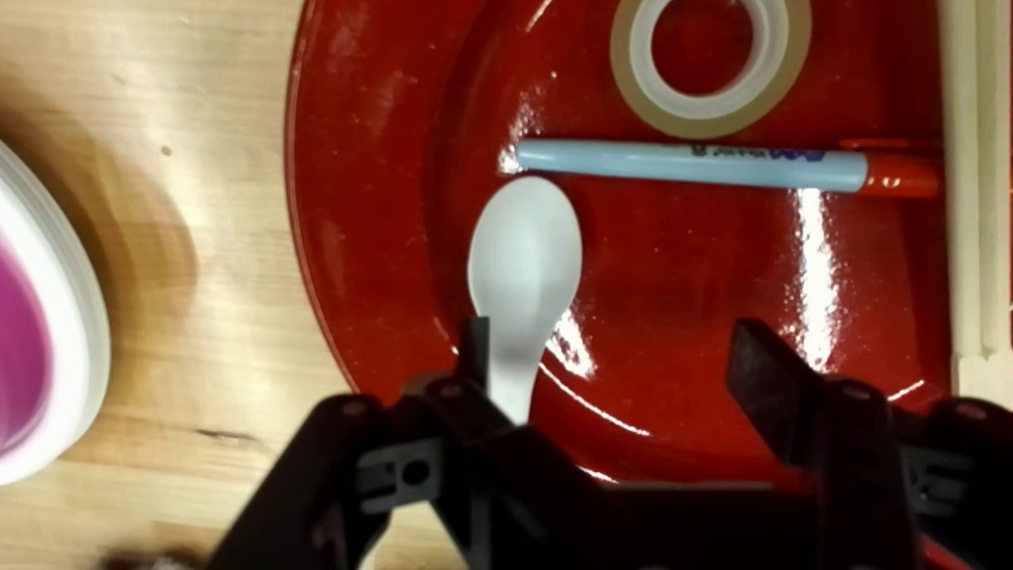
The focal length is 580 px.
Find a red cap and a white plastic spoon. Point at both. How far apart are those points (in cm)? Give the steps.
Red cap: pixel (899, 176), depth ≈ 14.9 cm
White plastic spoon: pixel (525, 252), depth ≈ 17.0 cm
Offset in the image plane ≈ 9.7 cm
Depth offset = 17.0 - 14.9 = 2.1 cm
Straight-line distance = √(offset in the image plane² + depth offset²) = √(9.7² + 2.1²) = 9.9 cm
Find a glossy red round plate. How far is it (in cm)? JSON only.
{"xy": [363, 198], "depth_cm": 16.0}
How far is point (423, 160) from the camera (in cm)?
16.1
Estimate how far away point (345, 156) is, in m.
0.15
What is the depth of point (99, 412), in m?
0.23
